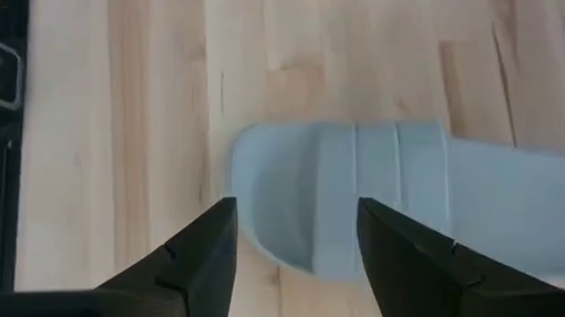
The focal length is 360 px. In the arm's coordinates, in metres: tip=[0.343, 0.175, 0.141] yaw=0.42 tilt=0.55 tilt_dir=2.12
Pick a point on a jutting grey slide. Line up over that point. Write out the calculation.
Jutting grey slide: pixel (531, 206)
Where the gripper would land: (305, 214)
Error right in the picture ≈ 0.139 m
Error up in the picture ≈ 0.005 m
Picture right, in the arm's axes = (cos(yaw), sin(yaw)) = (cos(0.42), sin(0.42)) = (0.913, 0.408)
Picture up, in the arm's axes = (-sin(yaw), cos(yaw)) = (-0.408, 0.913)
Move = error right · picture right + error up · picture up = 0.139 · (0.913, 0.408) + 0.005 · (-0.408, 0.913) = (0.125, 0.061) m
New position = tip + move = (0.343, 0.175) + (0.125, 0.061) = (0.468, 0.236) m
Length of the move = √(0.125² + 0.061²) = 0.139 m
Already lined up (within 0.02 m)? 0.139 ≥ 0.02, so no
